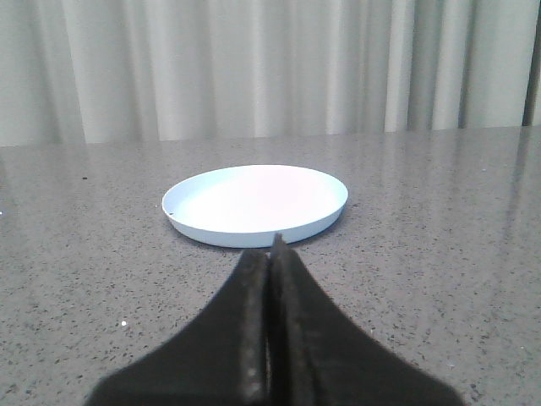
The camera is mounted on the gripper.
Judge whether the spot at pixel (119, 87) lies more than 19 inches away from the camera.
Yes.
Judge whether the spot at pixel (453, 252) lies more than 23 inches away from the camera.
No.
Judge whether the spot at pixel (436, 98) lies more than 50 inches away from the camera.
No.
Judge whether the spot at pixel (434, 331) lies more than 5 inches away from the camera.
Yes.
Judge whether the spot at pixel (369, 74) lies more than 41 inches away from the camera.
No.
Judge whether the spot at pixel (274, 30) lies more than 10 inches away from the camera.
Yes.
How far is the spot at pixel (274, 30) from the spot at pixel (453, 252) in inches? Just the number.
19.9
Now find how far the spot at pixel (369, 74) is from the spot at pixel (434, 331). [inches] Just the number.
22.4
